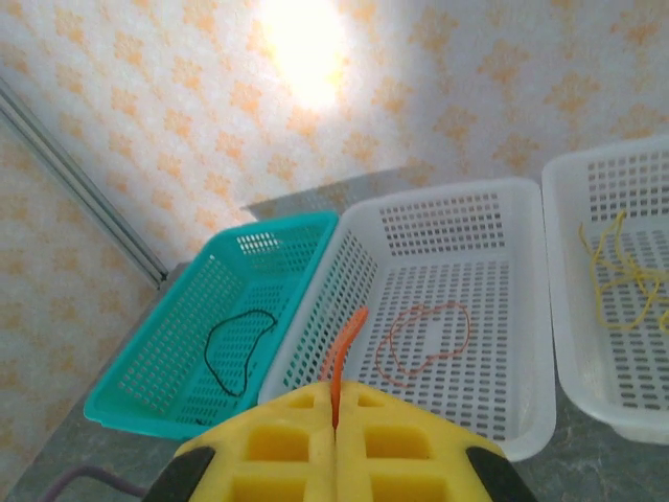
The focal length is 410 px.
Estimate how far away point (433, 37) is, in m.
0.499
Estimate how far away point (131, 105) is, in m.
0.676
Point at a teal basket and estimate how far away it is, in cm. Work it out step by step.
Position in the image: (159, 391)
Opposite edges: (145, 433), (314, 213)
Apparent span = √((314 − 145)² + (433 − 213)²) = 277 px
Physical span ≈ 35.8 cm
Distance from the camera = focal length × physical span ÷ apparent span = 410 × 35.8 ÷ 277 = 53.0 cm
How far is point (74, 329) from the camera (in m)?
0.777
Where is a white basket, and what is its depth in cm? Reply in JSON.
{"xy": [465, 243], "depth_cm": 56.9}
